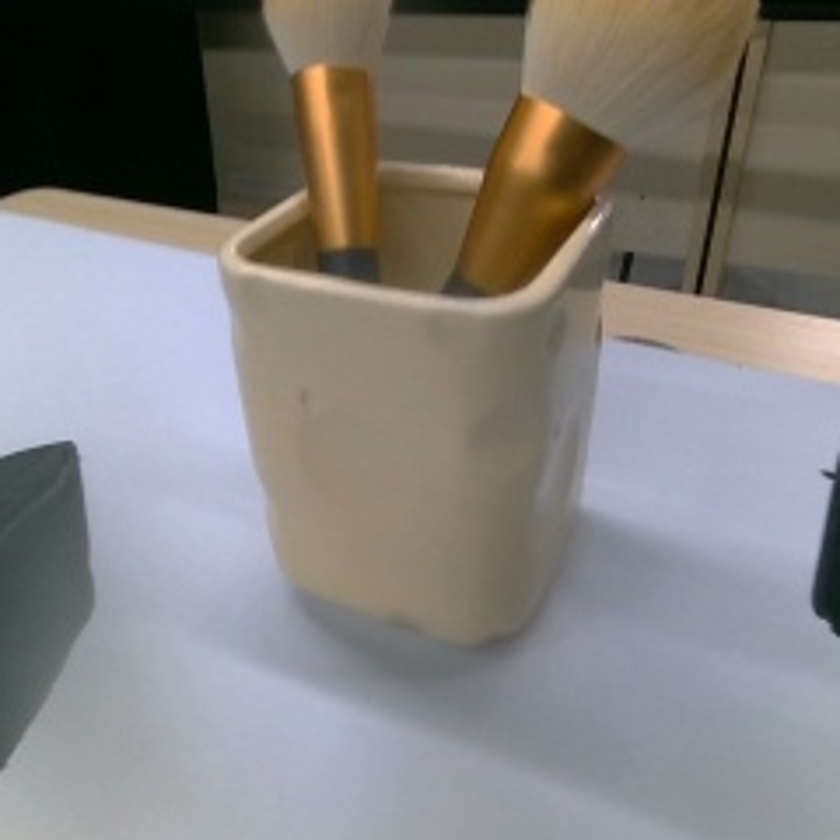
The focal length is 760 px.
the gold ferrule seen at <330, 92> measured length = 4.4 centimeters
